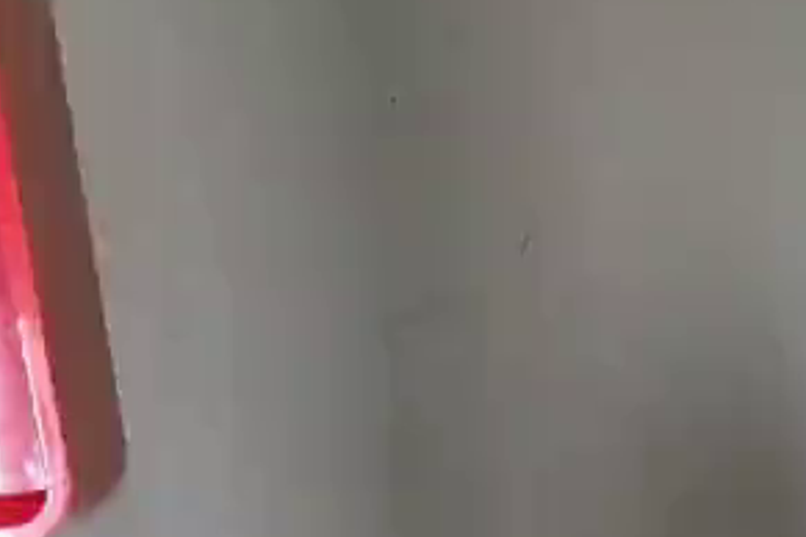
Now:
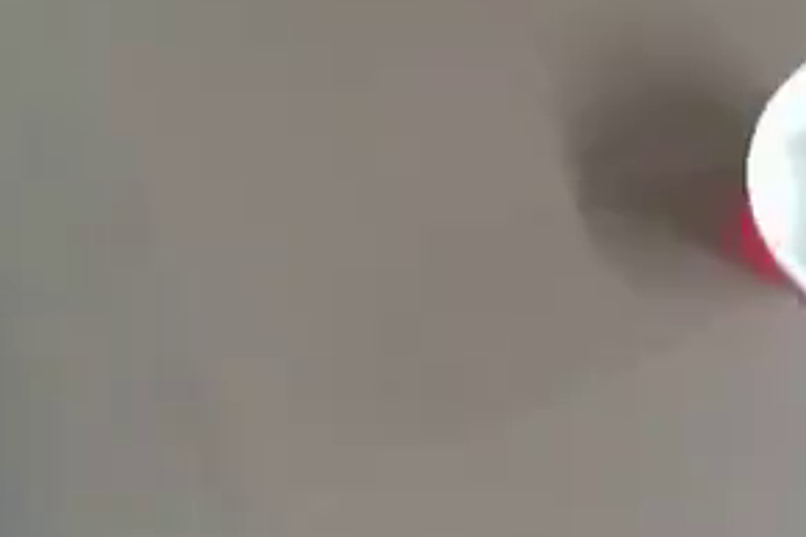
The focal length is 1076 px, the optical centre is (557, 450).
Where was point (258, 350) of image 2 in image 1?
out of view
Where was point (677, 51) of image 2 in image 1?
out of view
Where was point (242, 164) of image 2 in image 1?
out of view
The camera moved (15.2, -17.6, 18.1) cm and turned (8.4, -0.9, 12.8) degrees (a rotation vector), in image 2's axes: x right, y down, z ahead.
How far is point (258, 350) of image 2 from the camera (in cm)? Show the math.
Match in image 1: out of view, so can't triangulate
Depth by eye ≈ 39.4 cm
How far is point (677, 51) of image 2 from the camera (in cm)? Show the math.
Match in image 1: out of view, so can't triangulate
Depth by eye ≈ 38.6 cm
